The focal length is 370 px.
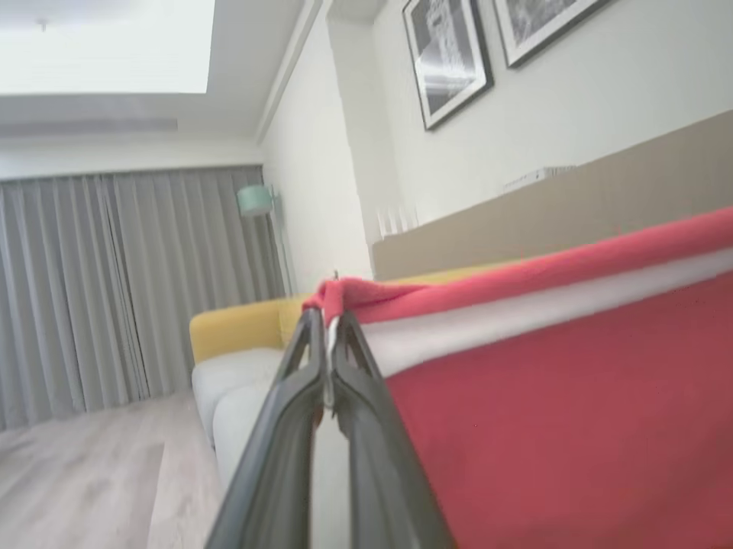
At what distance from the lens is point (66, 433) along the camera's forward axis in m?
2.296

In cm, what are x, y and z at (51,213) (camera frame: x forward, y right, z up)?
(292.8, -271.3, 54.1)

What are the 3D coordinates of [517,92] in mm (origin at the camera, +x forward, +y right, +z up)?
(1444, 546, 664)

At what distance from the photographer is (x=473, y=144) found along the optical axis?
166.3 cm

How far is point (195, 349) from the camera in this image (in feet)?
8.633

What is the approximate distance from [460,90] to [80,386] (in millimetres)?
3527

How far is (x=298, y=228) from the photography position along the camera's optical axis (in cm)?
302.9

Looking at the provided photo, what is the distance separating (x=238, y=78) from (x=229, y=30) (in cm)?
51.8

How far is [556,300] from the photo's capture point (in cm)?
13.4

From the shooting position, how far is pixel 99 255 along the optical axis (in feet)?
10.023

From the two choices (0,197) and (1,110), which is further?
(0,197)

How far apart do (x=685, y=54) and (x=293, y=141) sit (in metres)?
2.343

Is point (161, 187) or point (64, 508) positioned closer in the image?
point (64, 508)

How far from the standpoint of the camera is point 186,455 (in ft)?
5.602

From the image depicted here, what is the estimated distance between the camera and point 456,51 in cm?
161.9

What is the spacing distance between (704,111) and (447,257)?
806 millimetres

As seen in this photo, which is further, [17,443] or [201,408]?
[17,443]
